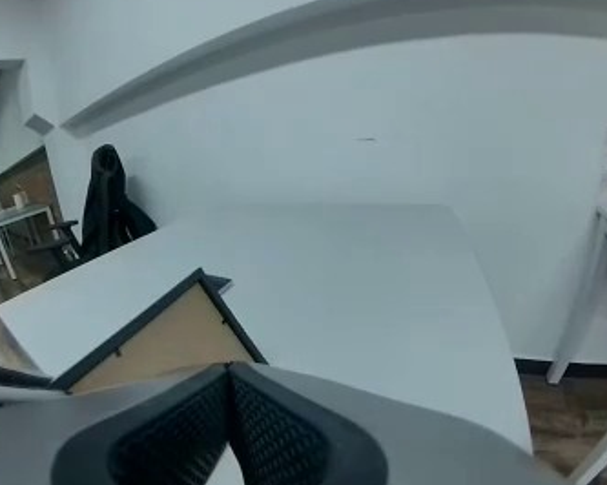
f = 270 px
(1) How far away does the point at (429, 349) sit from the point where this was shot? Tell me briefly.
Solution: The point at (429, 349) is at a depth of 34.6 cm.
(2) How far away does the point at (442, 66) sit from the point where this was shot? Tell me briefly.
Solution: The point at (442, 66) is at a depth of 79.8 cm.
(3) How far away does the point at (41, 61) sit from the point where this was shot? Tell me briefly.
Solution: The point at (41, 61) is at a depth of 122.9 cm.
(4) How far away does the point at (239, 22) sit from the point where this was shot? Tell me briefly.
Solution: The point at (239, 22) is at a depth of 81.8 cm.
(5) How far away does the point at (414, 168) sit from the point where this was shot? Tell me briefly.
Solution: The point at (414, 168) is at a depth of 96.4 cm.
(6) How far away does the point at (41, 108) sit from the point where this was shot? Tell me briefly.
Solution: The point at (41, 108) is at a depth of 132.4 cm.
